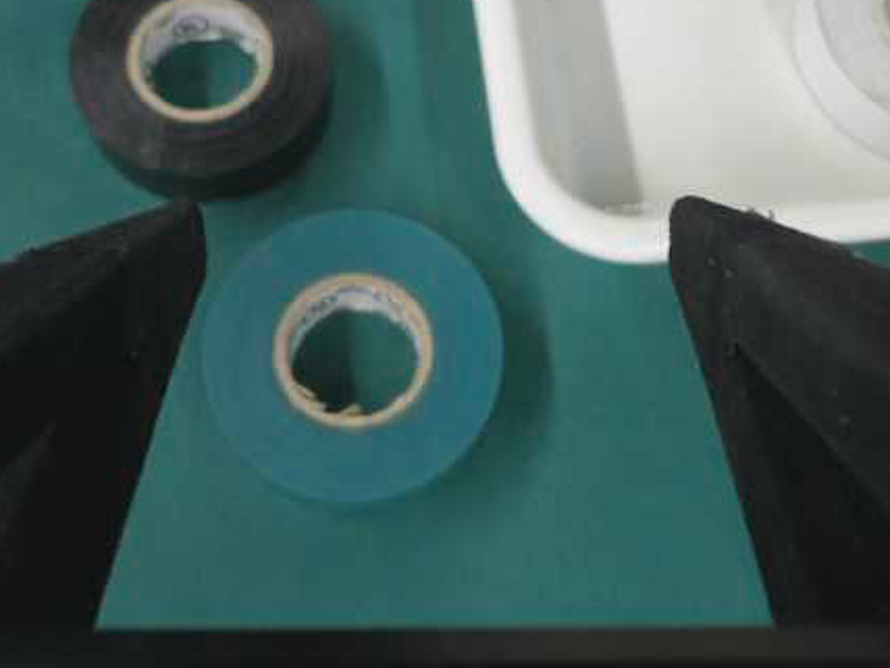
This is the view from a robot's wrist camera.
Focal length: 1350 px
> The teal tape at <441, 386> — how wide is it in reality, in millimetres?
70
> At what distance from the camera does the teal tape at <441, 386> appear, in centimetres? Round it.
31
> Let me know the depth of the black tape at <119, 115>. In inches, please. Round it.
13
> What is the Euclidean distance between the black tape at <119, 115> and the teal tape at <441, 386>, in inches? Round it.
4
